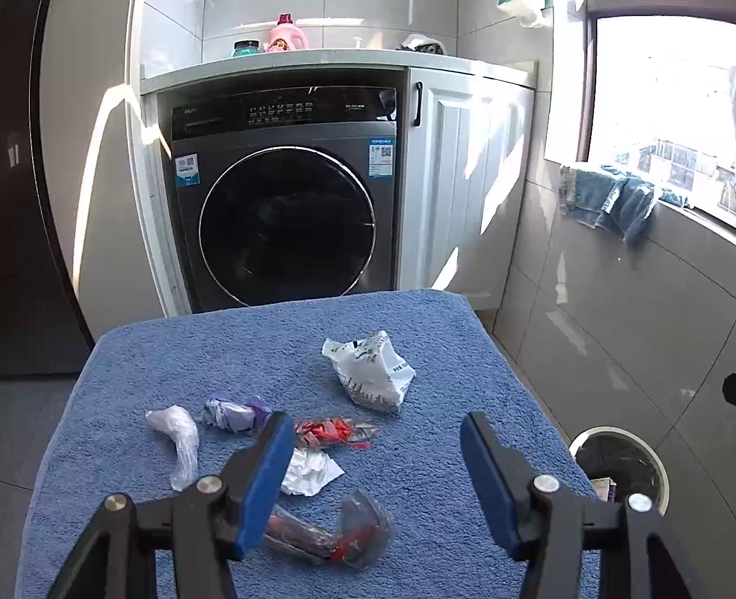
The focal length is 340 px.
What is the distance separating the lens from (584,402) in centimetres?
76.0

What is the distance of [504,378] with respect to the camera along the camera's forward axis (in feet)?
1.22

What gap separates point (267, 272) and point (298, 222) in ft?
0.55

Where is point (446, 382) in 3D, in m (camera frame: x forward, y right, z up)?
(0.371, 0.089, -0.094)

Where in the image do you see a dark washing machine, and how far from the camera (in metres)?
(282, 215), 0.851 metres

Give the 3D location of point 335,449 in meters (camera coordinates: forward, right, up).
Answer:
(0.294, -0.031, -0.138)

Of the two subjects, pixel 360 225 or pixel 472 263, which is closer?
pixel 360 225

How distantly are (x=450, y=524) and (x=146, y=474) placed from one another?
0.937ft

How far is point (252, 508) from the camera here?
67mm

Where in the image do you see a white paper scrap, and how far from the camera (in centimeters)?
(309, 471), 25.5 centimeters

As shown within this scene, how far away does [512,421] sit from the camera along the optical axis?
0.32 metres

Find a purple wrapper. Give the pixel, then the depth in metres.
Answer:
(232, 413), 0.295 metres

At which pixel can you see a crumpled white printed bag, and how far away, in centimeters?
(373, 371), 32.8 centimeters

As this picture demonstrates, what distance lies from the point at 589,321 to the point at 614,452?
1.148 feet

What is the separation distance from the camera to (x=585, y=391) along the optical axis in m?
0.76

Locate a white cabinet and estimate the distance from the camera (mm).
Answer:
(466, 187), 951 mm

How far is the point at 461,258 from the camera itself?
107.3cm

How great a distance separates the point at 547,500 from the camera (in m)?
0.06

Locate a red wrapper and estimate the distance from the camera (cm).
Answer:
(330,431), 28.6 cm

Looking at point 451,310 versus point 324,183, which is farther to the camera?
point 324,183

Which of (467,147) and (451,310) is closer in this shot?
(451,310)

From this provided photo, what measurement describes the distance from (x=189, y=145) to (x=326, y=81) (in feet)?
1.25

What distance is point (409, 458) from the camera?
0.932 feet
